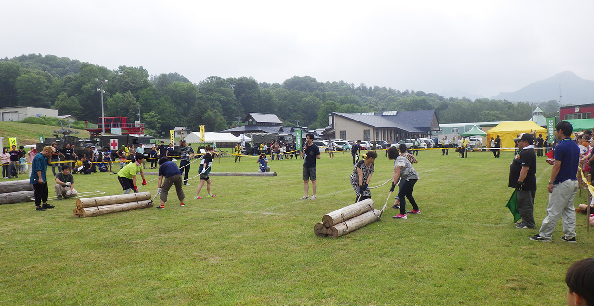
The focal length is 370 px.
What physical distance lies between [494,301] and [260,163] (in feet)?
51.7

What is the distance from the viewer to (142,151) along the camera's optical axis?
30.6 meters

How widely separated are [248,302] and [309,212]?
4882mm

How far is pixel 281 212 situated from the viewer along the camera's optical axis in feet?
30.0

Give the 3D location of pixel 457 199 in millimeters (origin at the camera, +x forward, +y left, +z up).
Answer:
(10344, -4436, -1274)

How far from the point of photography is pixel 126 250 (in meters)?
6.23

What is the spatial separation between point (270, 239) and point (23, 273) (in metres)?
3.66

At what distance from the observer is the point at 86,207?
354 inches

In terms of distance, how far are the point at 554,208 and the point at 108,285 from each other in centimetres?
662

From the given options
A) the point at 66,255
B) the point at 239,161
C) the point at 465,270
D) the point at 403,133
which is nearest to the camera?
the point at 465,270

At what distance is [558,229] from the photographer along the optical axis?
6906mm

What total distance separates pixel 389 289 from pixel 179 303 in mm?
2428

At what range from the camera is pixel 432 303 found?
4.06 metres

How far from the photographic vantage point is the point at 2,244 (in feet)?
22.3

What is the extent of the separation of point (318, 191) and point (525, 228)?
6.49 meters

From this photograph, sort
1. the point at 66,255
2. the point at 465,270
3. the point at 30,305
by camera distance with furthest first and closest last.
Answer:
1. the point at 66,255
2. the point at 465,270
3. the point at 30,305

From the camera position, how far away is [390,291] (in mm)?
4375

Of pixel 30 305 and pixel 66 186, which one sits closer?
pixel 30 305

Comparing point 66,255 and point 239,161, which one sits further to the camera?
point 239,161

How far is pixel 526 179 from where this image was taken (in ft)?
22.2

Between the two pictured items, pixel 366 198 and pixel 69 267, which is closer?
pixel 69 267

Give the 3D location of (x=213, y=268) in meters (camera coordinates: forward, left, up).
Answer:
(5.29, 1.18, -1.63)

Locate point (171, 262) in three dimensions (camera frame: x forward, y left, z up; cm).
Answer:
(557, 186, -163)
